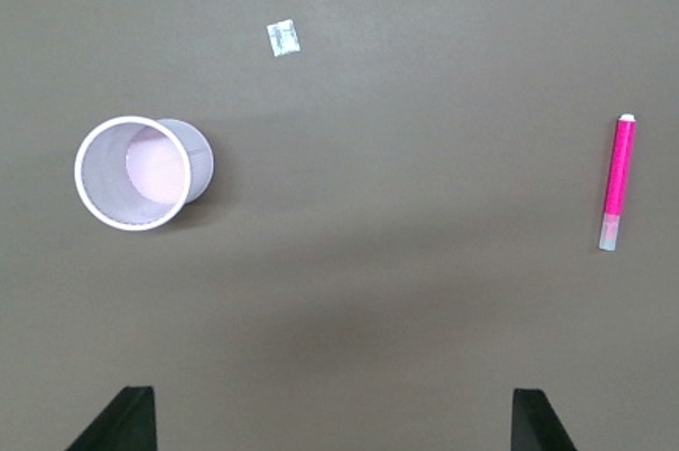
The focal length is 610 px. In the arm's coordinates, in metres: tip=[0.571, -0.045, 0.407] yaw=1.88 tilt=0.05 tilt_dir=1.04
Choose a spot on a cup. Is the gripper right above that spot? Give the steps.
Cup: pixel (142, 168)
Where the gripper would land: (349, 186)
Offset right in the picture ≈ -0.189 m
Offset up in the picture ≈ 0.024 m
Picture right, in the arm's axes = (cos(yaw), sin(yaw)) = (cos(1.88), sin(1.88)) = (-0.304, 0.953)
Picture up, in the arm's axes = (-sin(yaw), cos(yaw)) = (-0.953, -0.304)
Move = offset right · picture right + offset up · picture up = -0.189 · (-0.304, 0.953) + 0.024 · (-0.953, -0.304) = (0.035, -0.187) m
Goal = tip + move = (0.571, -0.045) + (0.035, -0.187) = (0.606, -0.232) m
Distance to move = √(0.035² + (-0.187)²) = 0.190 m
Lined up (within 0.02 m)? 0.190 ≥ 0.02, so no
